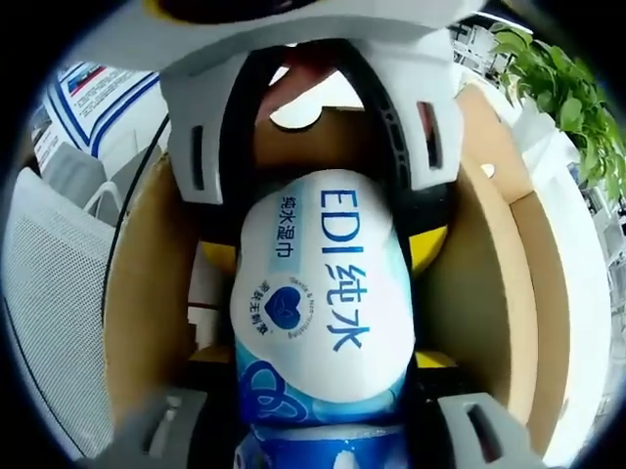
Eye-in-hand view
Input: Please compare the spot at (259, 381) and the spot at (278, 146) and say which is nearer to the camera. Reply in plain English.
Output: Of the spot at (259, 381) and the spot at (278, 146), nearest the camera position is the spot at (259, 381).
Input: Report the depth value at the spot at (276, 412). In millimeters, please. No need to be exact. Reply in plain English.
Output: Along the camera's viewing axis, the spot at (276, 412) is 62 mm out.
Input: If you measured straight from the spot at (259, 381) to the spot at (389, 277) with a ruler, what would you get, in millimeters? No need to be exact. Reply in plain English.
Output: The distance from the spot at (259, 381) to the spot at (389, 277) is 68 mm.
